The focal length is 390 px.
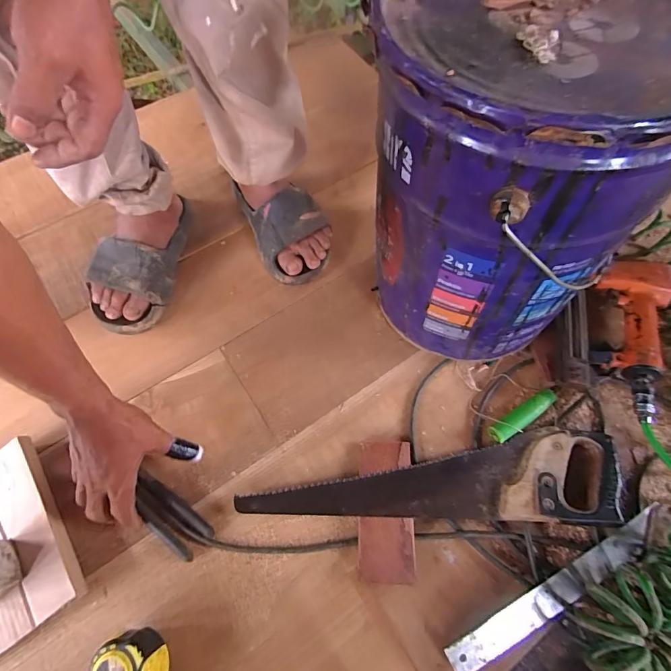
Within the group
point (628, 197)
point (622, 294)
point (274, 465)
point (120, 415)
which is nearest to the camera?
point (628, 197)

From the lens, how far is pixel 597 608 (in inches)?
17.49

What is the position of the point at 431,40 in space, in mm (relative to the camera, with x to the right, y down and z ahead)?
(73, -223, 297)

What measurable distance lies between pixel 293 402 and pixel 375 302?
0.200 metres

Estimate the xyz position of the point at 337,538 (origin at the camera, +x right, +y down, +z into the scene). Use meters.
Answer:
(0.003, 0.243, 0.470)

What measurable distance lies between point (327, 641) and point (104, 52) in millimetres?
581

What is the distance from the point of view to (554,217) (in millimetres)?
293

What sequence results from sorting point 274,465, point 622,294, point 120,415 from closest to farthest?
point 120,415 → point 274,465 → point 622,294

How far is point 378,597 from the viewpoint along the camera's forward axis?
447mm

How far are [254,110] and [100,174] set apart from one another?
208mm

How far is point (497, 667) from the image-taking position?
421 millimetres

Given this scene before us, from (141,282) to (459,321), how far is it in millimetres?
443

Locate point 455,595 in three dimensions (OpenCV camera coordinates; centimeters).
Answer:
(13.7, 29.8, 45.1)

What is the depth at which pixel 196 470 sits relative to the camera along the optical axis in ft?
1.662

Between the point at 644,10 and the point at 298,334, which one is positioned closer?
the point at 644,10

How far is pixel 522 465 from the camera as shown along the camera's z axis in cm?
48.7

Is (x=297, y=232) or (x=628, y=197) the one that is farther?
(x=297, y=232)

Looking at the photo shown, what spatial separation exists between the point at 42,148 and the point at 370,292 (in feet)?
1.392

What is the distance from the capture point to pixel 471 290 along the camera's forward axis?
40.4 centimetres

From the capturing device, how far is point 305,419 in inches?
21.14

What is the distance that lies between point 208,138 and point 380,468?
26.83 inches

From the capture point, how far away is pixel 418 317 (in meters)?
0.502

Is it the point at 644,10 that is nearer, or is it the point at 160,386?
the point at 644,10
